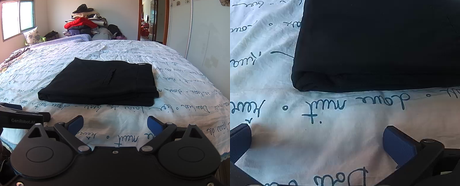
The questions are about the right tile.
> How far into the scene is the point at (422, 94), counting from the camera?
About 7.5 inches.
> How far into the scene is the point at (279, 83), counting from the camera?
About 7.3 inches.
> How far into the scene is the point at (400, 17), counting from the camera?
About 9.5 inches.
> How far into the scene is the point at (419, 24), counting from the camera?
About 9.2 inches.
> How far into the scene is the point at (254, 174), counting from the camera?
About 5.2 inches.
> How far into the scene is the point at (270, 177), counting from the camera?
About 5.2 inches.
